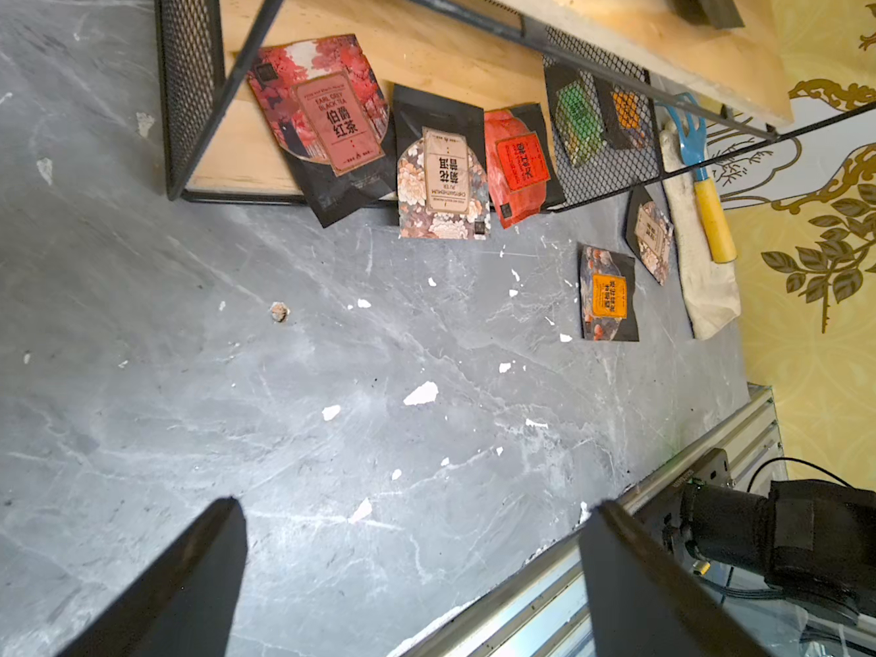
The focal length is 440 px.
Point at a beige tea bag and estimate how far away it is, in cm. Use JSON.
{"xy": [442, 175], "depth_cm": 28.5}
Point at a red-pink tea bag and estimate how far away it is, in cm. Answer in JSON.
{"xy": [327, 122], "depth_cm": 24.0}
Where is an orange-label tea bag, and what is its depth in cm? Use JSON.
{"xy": [610, 294], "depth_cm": 42.0}
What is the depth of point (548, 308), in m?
0.364
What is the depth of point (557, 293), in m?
0.374
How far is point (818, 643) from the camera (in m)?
0.604
